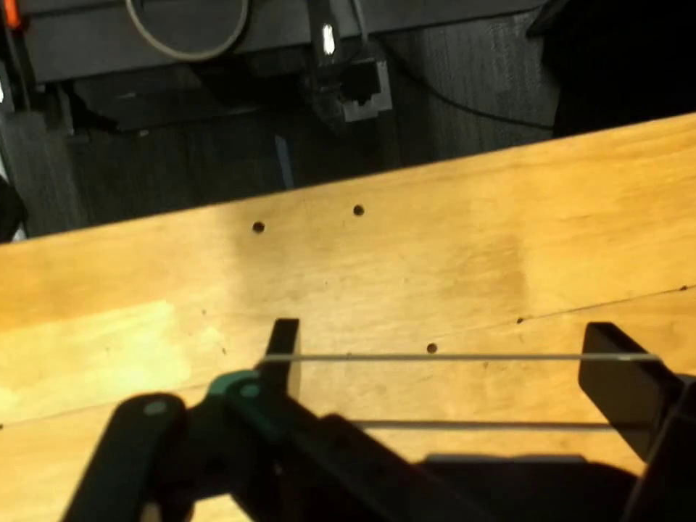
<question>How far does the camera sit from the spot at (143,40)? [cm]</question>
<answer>37.8 cm</answer>
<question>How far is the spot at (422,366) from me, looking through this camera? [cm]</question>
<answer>44.9 cm</answer>
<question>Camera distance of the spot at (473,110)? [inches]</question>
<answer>47.3 in</answer>
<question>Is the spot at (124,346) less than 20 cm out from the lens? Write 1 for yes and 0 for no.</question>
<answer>0</answer>
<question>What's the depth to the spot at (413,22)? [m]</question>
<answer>0.395 m</answer>
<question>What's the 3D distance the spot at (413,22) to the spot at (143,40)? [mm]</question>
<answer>195 mm</answer>
